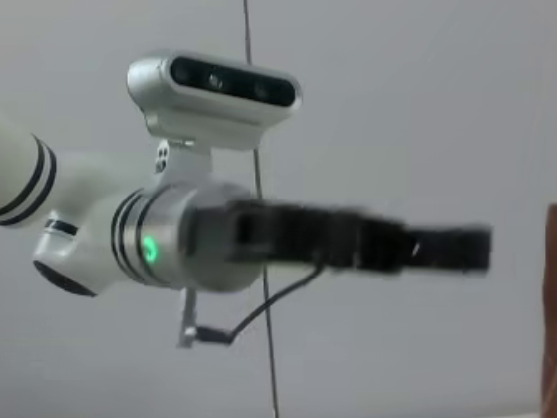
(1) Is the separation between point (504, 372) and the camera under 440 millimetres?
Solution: no
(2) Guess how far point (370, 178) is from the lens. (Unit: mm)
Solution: 899
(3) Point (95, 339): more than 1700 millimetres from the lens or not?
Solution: no
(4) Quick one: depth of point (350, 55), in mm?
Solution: 888
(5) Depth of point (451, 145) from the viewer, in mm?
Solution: 909
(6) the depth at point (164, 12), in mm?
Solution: 857
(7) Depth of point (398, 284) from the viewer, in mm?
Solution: 910
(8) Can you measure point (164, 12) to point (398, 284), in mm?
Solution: 318
